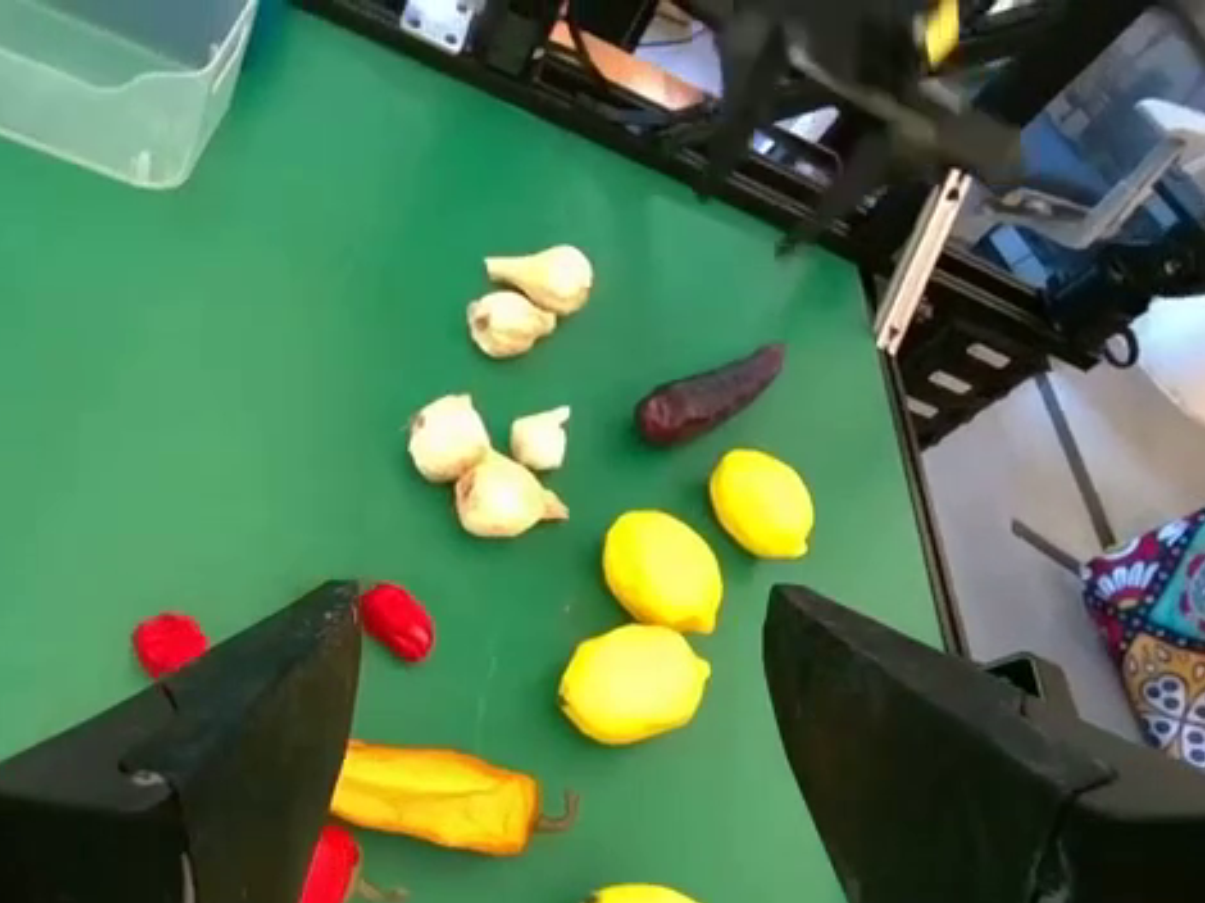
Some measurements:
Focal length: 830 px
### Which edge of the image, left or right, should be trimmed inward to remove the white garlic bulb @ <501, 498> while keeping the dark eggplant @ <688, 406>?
Left

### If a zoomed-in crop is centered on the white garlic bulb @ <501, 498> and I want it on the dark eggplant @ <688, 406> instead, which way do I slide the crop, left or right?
Right

